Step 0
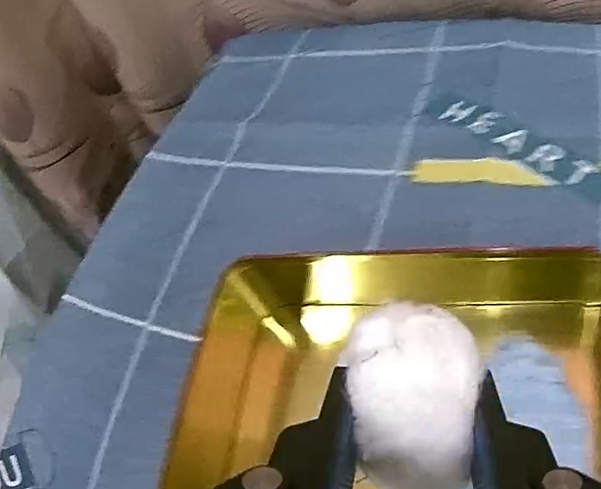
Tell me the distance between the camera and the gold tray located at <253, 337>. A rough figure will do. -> Seen from the camera, the gold tray located at <253, 337> lies at a depth of 25 centimetres.
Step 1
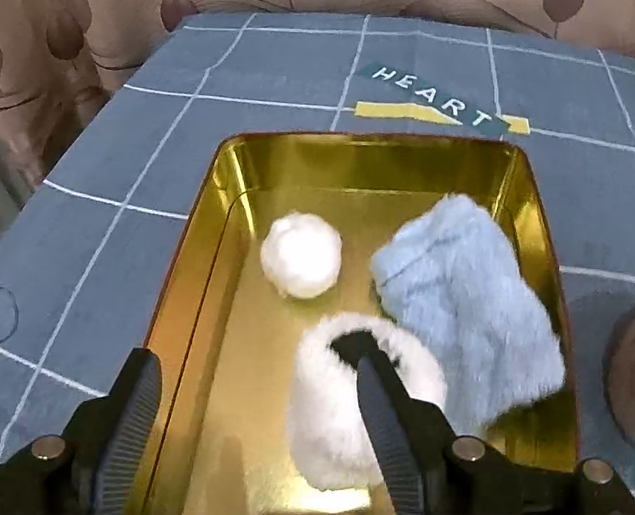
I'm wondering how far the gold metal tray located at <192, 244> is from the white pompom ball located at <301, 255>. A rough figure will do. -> Going straight from the white pompom ball located at <301, 255> to the gold metal tray located at <192, 244> covers 5 centimetres.
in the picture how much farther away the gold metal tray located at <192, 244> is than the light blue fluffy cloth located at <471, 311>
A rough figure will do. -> Behind the light blue fluffy cloth located at <471, 311>, at a greater camera distance, sits the gold metal tray located at <192, 244>, by 3 centimetres.
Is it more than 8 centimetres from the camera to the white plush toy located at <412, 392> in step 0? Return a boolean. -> true
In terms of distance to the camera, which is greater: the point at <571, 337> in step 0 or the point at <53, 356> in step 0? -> For the point at <571, 337> in step 0 versus the point at <53, 356> in step 0, the deeper object is the point at <53, 356> in step 0.
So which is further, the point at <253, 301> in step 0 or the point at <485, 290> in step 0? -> Between the point at <485, 290> in step 0 and the point at <253, 301> in step 0, the one that lies farther from the camera is the point at <253, 301> in step 0.
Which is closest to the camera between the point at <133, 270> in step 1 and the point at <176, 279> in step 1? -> Weighing the point at <133, 270> in step 1 against the point at <176, 279> in step 1 for camera distance, the nearer is the point at <176, 279> in step 1.
